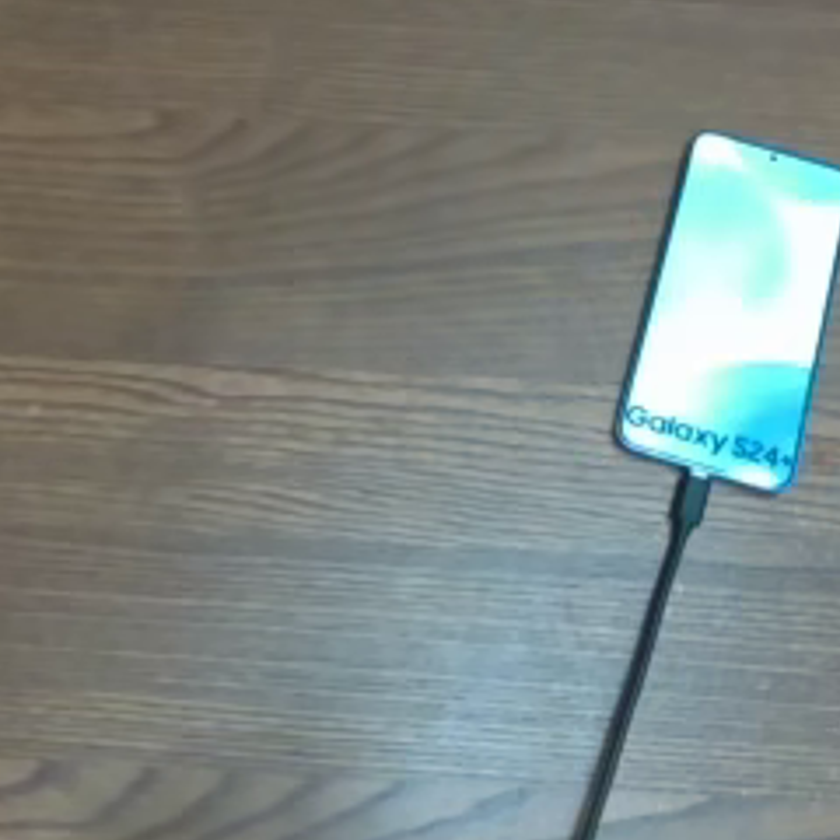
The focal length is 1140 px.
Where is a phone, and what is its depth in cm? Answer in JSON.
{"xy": [712, 411], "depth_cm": 47.4}
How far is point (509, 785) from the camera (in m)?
0.432
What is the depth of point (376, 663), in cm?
44.3
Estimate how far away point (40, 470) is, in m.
0.460
